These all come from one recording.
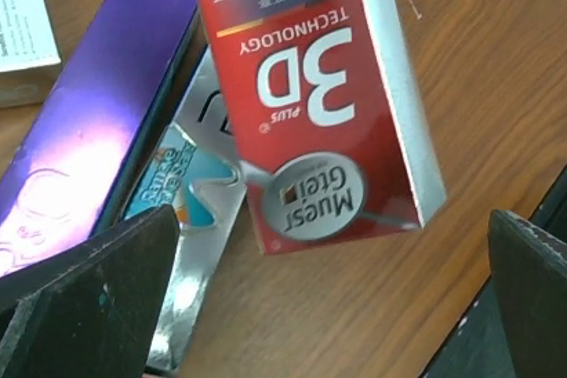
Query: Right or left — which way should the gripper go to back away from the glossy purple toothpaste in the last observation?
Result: Right.
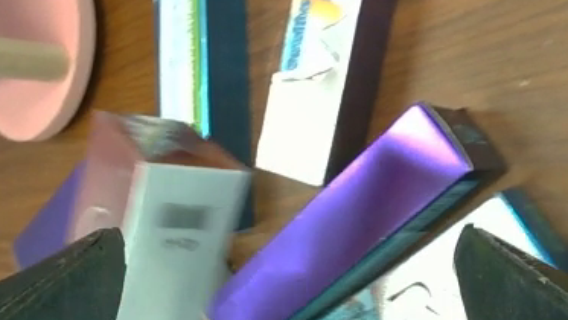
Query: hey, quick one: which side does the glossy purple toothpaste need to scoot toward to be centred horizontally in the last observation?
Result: Left.
